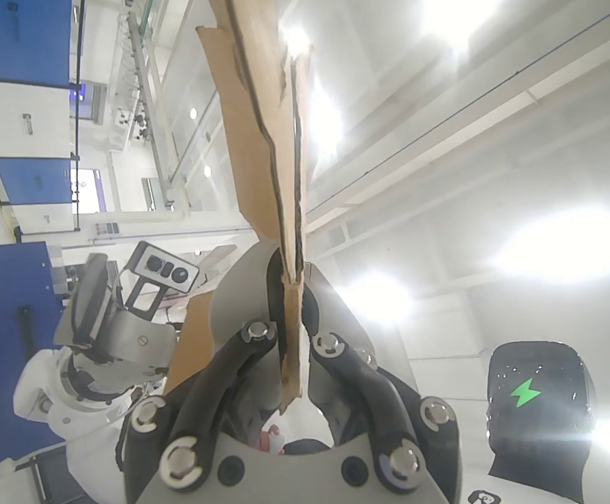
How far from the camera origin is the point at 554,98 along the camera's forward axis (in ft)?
10.13

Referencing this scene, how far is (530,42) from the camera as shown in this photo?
2969 mm

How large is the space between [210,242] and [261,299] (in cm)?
624.3

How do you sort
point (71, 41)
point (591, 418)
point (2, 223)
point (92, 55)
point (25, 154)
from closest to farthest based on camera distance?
point (591, 418), point (71, 41), point (25, 154), point (2, 223), point (92, 55)

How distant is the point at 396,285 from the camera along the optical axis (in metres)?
5.05

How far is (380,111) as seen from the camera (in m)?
4.40

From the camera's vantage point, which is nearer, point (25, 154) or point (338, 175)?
point (25, 154)

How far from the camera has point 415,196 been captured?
4548 millimetres

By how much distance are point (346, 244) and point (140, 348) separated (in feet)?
17.90

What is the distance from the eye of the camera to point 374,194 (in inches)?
199.76

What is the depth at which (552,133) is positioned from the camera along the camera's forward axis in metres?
3.14

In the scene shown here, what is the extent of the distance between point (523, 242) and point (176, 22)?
6.66 m

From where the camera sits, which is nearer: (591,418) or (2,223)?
(591,418)

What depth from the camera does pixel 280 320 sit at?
0.333 ft

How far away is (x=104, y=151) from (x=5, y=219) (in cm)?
270.9

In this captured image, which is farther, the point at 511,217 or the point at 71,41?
the point at 511,217

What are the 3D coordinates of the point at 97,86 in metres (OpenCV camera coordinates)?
(-4.125, -3.296, 5.635)

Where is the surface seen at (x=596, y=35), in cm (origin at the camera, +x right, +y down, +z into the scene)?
(272.6, -203.7, 255.6)

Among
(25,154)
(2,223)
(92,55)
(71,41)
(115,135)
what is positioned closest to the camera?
(71,41)

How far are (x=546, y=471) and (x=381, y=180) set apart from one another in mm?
4598

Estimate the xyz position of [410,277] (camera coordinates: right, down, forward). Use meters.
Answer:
(1.731, 0.417, 4.813)

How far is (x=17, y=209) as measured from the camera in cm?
411.8

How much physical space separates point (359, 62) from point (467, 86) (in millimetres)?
1479
